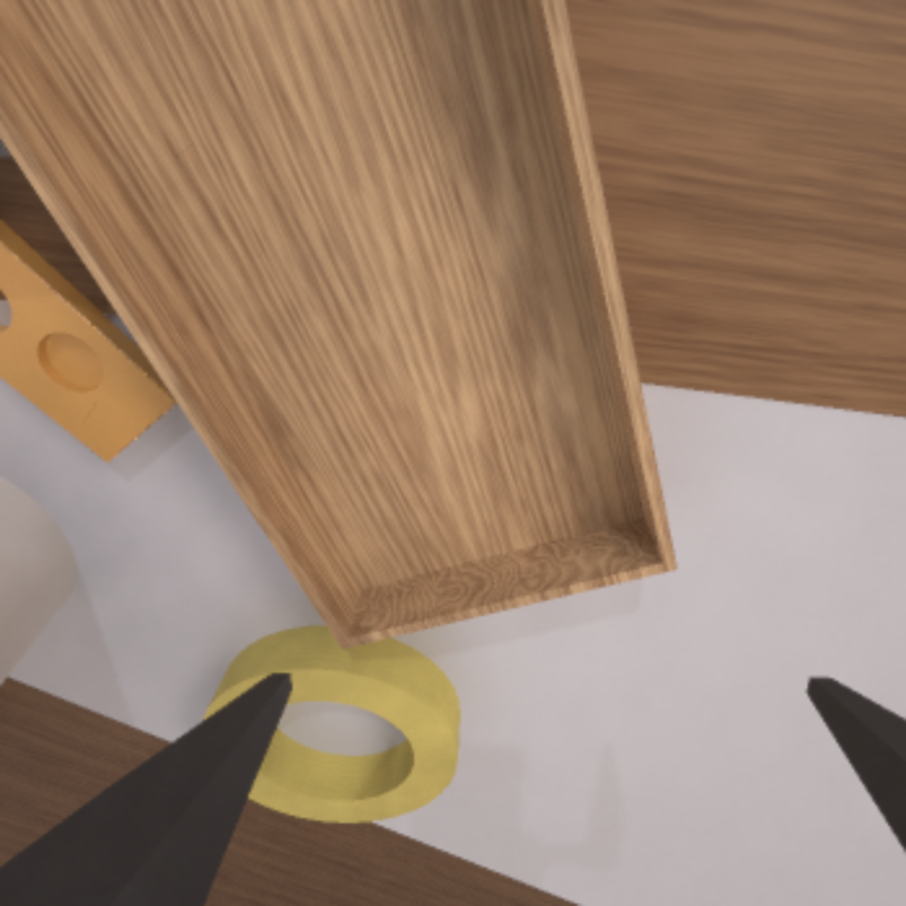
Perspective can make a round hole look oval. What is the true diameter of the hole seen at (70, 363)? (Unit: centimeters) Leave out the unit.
1.9
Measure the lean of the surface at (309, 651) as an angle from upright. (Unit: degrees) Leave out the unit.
0
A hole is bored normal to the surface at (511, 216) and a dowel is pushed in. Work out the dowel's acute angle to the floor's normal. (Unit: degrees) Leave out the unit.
0
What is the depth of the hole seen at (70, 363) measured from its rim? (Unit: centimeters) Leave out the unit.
0.4
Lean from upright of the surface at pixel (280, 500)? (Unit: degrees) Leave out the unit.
0
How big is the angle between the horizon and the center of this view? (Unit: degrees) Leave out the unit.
61
